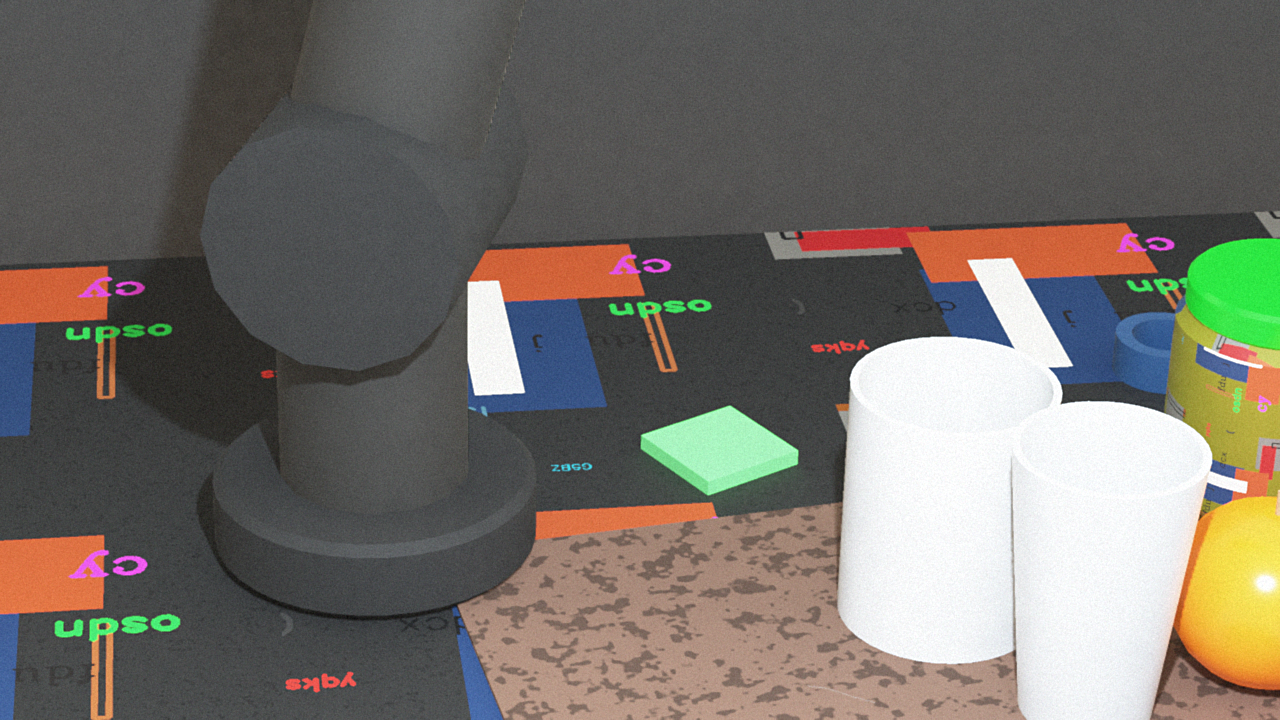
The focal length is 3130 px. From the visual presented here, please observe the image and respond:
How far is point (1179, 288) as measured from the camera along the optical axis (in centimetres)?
155.8

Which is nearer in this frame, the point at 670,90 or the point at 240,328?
the point at 240,328

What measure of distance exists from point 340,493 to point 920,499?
0.237m

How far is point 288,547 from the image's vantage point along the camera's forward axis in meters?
1.257

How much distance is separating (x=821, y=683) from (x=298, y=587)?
21.4 centimetres

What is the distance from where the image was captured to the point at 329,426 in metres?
1.258

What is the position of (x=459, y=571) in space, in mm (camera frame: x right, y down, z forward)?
(-73, 86, 1267)

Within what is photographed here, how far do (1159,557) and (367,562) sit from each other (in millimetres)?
315

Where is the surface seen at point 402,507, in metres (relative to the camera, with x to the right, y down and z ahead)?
(-0.097, 0.060, 1.276)

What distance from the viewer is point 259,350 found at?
58.18 inches

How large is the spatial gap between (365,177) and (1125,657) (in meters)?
0.339

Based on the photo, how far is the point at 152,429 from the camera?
1.408m

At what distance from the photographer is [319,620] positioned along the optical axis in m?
1.270

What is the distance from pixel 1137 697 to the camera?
119.6 centimetres

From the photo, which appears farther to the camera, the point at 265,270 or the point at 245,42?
the point at 245,42

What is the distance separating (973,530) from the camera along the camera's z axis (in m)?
1.221

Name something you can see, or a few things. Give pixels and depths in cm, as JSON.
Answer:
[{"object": "tile", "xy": [719, 450], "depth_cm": 138.8}, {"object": "cup", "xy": [1100, 554], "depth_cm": 115.3}]

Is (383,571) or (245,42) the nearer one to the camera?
(383,571)
